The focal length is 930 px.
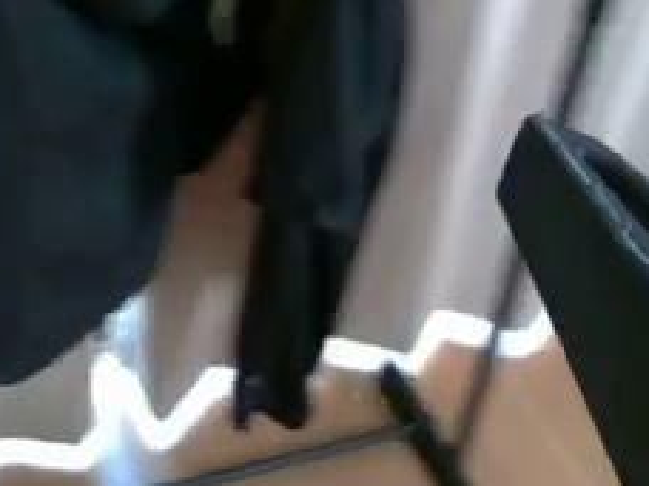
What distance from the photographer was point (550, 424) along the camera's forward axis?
152.1cm

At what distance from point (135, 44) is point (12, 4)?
0.330 feet

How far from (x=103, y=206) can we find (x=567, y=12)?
2.494ft

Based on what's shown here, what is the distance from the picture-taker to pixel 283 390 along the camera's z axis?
0.918 m

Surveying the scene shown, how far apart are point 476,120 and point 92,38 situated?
0.762 meters

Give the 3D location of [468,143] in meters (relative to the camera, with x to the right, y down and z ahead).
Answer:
(0.171, -0.128, 1.238)

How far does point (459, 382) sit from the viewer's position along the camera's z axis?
1.562 meters

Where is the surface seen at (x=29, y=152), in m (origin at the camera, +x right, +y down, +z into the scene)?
(-0.175, -0.054, 0.532)

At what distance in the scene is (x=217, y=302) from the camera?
52.02 inches

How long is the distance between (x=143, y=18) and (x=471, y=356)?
1163mm

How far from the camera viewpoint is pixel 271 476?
54.87 inches

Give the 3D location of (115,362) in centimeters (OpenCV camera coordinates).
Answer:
(-30.7, 17.6, 134.3)

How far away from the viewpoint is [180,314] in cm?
131.2

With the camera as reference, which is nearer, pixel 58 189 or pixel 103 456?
pixel 58 189

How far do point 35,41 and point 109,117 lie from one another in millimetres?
91

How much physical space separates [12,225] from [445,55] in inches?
27.60

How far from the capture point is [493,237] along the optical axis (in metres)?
1.456

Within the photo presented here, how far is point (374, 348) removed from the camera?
1514 mm

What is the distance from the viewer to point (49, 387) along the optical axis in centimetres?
128.3
